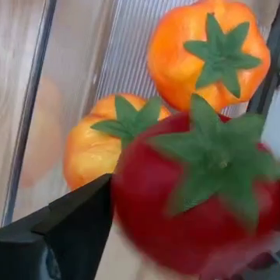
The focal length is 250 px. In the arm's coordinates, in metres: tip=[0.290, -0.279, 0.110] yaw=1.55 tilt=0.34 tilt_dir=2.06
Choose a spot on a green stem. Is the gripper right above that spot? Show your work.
Green stem: at (198, 195)
Spot straight below the gripper: (196, 186)
Error right in the picture ≈ -0.012 m
Error up in the picture ≈ 0.010 m (measured in the arm's xy plane; from this camera angle, the point appears below the landing spot)
Picture right, in the arm's axes = (cos(yaw), sin(yaw)) = (cos(1.55), sin(1.55)) = (0.021, 1.000)
Picture up, in the arm's axes = (-sin(yaw), cos(yaw)) = (-1.000, 0.021)
Move = error right × picture right + error up × picture up = -0.012 × (0.021, 1.000) + 0.010 × (-1.000, 0.021) = (-0.010, -0.012) m
New position = tip + move = (0.290, -0.279) + (-0.010, -0.012) = (0.280, -0.291) m
Length of the move = √((-0.010)² + (-0.012)²) = 0.016 m
Lined up (within 0.02 m)? 0.016 < 0.02, so yes
